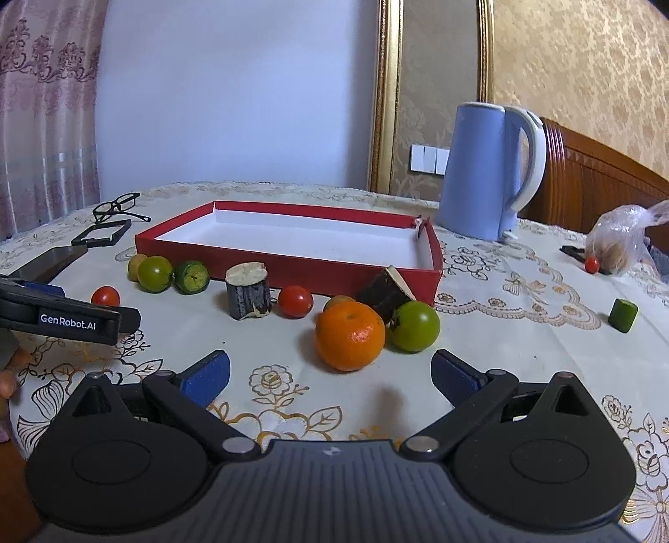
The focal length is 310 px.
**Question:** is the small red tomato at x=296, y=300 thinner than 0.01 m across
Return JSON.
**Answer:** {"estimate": false}

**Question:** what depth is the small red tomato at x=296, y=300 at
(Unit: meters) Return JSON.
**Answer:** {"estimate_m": 0.233}

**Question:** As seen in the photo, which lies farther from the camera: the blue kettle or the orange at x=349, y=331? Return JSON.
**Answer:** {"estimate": "blue kettle"}

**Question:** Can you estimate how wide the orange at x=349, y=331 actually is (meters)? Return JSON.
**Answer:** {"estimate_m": 0.042}

